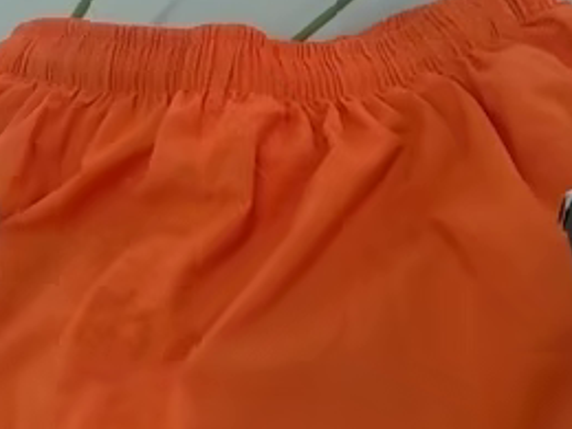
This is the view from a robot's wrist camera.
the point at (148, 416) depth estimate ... 25.0 cm
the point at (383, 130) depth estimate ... 29.1 cm
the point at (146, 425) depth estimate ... 24.8 cm
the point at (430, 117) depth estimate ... 29.0 cm
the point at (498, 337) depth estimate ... 24.5 cm
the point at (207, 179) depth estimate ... 29.2 cm
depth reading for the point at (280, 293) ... 26.3 cm
